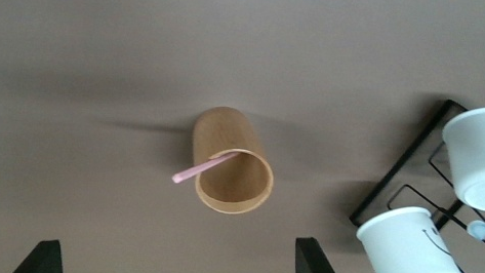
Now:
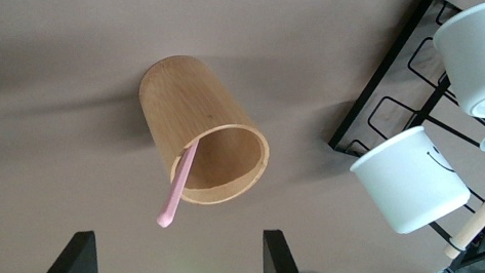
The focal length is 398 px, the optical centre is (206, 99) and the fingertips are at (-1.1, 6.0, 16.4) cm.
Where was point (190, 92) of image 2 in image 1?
[225, 128]
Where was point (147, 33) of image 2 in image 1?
[207, 85]
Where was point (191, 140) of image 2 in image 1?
[214, 154]
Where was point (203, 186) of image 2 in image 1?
[220, 199]
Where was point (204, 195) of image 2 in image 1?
[219, 204]
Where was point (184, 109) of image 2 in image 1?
[217, 136]
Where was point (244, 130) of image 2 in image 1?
[255, 158]
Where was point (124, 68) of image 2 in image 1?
[186, 108]
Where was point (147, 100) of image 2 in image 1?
[196, 131]
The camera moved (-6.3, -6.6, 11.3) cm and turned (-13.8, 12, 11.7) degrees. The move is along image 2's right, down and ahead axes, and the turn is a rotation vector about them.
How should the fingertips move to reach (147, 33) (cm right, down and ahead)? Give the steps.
Match in image 1: (207, 85)
Lens distortion: small
With the camera's turn undone = (207, 85) rotated by (13.8, -12, -11.7) degrees = (108, -6)
Shift in x = 108 - 147 = -39 px
Pixels from centre = 108 - 206 = -98 px
Depth = (focal length × move right - pixels from centre × move ahead) / shift = (398 × (-6.3) - (-98) × 11.3) / (-39) = (-2507.4 - (-1107.4)) / (-39) = -1400 / (-39) = 35.9 cm
Right of the camera = (x - centre x) × depth / focal length = (147 - 206) × 35.9 / 398 = -5.3 cm
Down from the camera = (y - centre y) × depth / focal length = (33 - 99) × 35.9 / 398 = -6.0 cm
Offset = (right, down, depth) - fingertips = (-5.3, -6.0, 35.9) - (-1.1, 6.0, 16.4) = (-4.2, -12.0, 19.5) cm
Between the fingers? no
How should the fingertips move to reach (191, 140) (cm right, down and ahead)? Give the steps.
Match in image 1: (214, 154)
Lens distortion: small
With the camera's turn undone = (214, 154) rotated by (13.8, -12, -11.7) degrees = (131, 64)
Shift in y = 64 - 140 = -76 px
Pixels from centre = 64 - 99 = -35 px
Depth = (focal length × move down - pixels from centre × move ahead) / shift = (398 × (-6.6) - (-35) × 11.3) / (-76) = (-2626.8 - (-395.5)) / (-76) = -2231.3 / (-76) = 29.4 cm
Right of the camera = (x - centre x) × depth / focal length = (191 - 206) × 29.4 / 398 = -1.1 cm
Down from the camera = (y - centre y) × depth / focal length = (140 - 99) × 29.4 / 398 = 3.0 cm
Offset = (right, down, depth) - fingertips = (-1.1, 3.0, 29.4) - (-1.1, 6.0, 16.4) = (0.0, -3.0, 13.0) cm
Between the fingers? no
